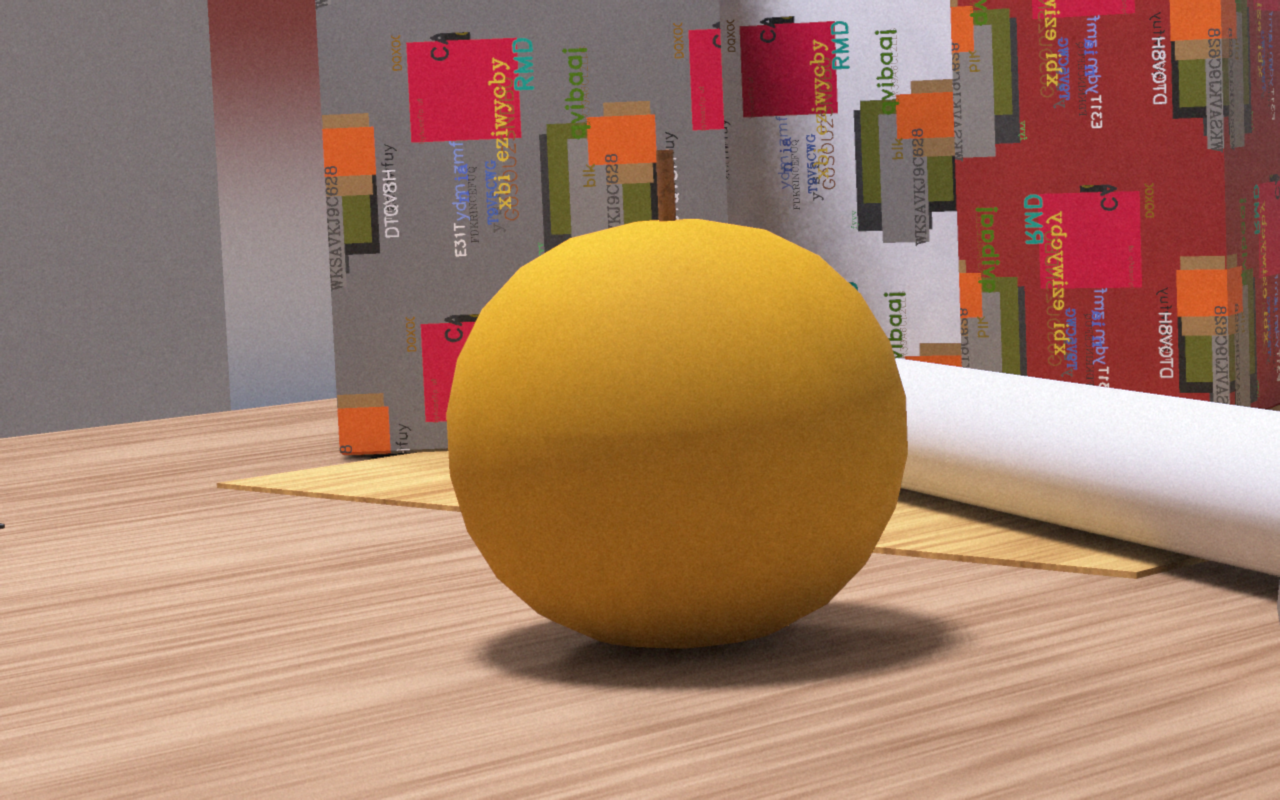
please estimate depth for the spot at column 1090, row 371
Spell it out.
Sixty-five centimetres

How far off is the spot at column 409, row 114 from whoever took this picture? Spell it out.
Sixty-five centimetres

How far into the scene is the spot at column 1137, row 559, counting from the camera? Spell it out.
Forty-six centimetres

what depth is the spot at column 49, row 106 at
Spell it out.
Five hundred eighty-one centimetres

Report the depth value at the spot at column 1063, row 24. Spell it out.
Sixty-five centimetres

